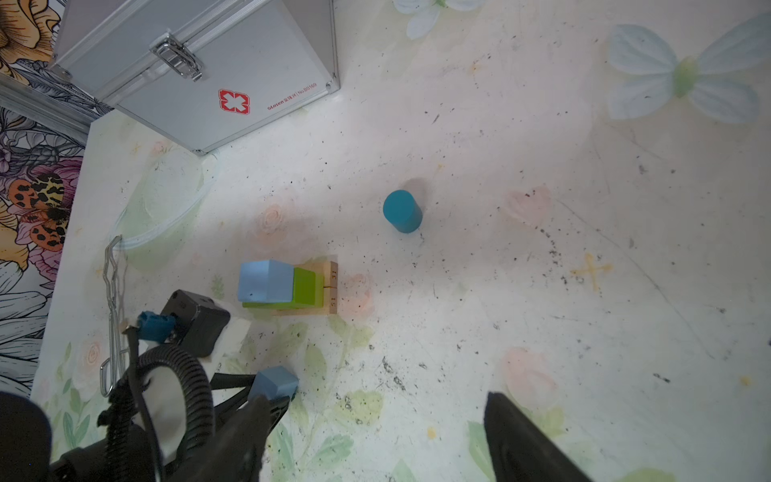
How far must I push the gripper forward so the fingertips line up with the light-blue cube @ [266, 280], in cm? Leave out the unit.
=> 11.5
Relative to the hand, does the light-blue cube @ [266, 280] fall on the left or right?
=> left
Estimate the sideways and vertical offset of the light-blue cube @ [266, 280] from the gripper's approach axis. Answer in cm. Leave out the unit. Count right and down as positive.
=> [-8.2, 2.0]
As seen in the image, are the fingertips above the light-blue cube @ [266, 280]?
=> no
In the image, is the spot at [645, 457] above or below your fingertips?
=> below
